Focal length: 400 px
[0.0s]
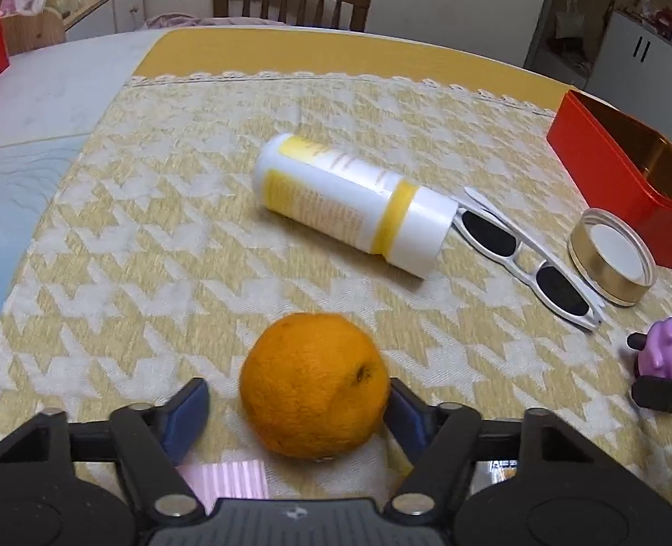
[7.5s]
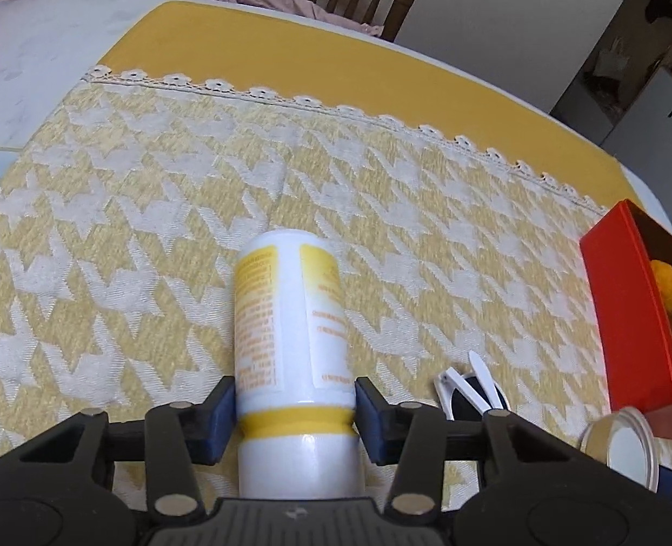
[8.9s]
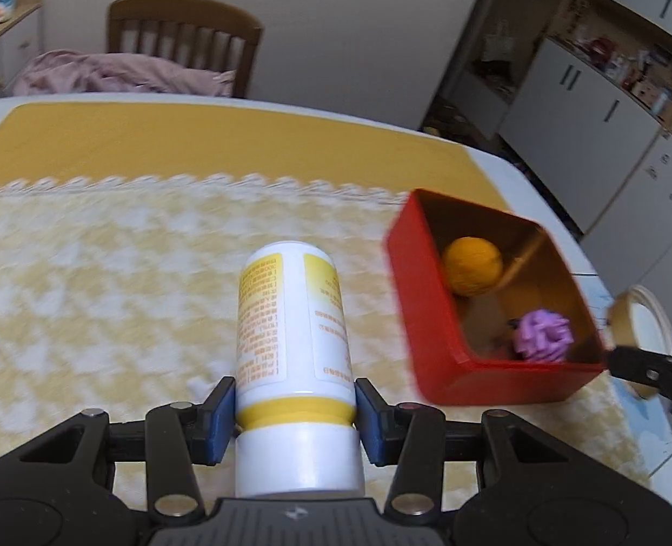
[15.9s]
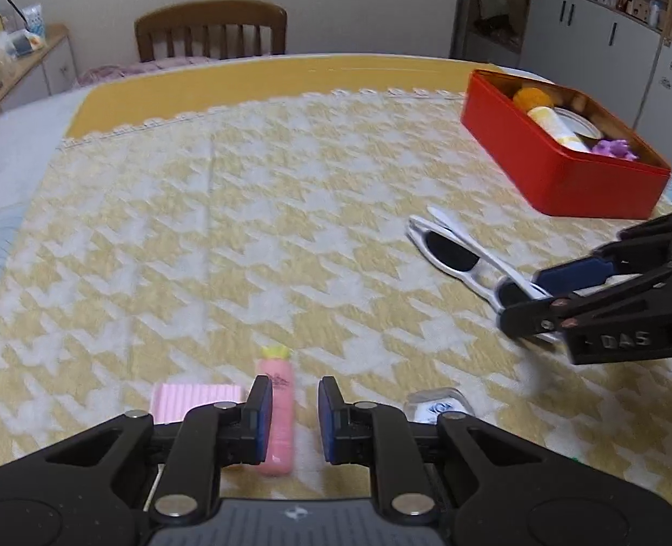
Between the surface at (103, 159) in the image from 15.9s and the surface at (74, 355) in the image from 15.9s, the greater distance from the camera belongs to the surface at (103, 159) in the image from 15.9s.
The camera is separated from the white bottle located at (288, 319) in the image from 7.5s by 14.2 centimeters.
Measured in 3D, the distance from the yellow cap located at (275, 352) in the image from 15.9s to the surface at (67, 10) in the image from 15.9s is 124.0 centimeters.
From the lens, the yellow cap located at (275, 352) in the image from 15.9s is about 19.4 centimeters away.
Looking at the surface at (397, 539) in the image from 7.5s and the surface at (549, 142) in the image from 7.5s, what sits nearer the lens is the surface at (397, 539) in the image from 7.5s.
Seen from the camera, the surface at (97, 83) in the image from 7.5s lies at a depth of 24.7 centimeters.
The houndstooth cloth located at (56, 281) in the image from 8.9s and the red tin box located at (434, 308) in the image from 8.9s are 28.5 centimeters apart.
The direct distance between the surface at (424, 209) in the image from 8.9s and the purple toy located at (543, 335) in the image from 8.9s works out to 16.4 centimeters.
